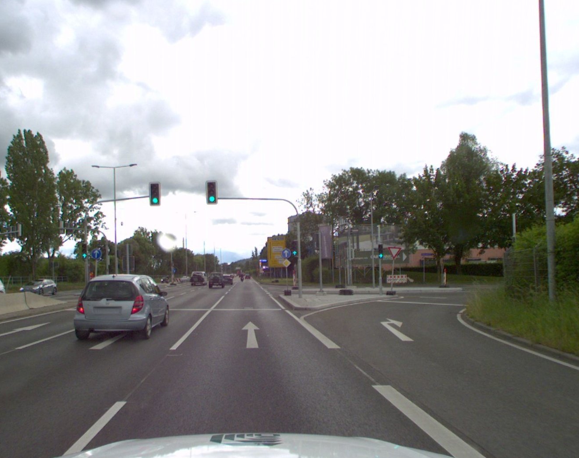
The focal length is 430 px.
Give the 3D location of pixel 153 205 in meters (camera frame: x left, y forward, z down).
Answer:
(7.86, 23.76, -1.29)

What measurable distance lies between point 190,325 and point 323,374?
276 inches

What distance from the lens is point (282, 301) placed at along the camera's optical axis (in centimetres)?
2334

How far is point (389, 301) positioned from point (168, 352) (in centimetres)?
1737

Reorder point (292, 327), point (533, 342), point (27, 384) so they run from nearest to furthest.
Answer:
point (27, 384)
point (533, 342)
point (292, 327)

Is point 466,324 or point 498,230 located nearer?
point 466,324

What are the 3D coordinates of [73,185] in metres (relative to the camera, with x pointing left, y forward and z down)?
(35.63, 67.23, -7.12)

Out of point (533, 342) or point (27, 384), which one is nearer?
point (27, 384)

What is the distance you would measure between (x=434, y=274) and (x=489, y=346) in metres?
46.8

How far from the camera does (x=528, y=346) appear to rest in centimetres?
916

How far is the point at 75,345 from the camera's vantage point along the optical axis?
29.0 feet

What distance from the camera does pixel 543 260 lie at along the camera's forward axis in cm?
1345

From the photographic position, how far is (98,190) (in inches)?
2843

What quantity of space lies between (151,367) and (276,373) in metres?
2.11

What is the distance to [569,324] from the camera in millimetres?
8728

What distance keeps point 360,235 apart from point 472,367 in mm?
45267

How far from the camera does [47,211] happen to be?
2130 inches

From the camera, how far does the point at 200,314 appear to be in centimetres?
1578

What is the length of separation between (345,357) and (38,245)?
56679 mm

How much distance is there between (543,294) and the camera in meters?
10.7

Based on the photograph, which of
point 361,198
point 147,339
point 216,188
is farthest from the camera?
point 361,198

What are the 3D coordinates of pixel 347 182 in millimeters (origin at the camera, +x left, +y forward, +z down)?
(-6868, 56125, -5543)

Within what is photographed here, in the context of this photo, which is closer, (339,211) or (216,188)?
(216,188)
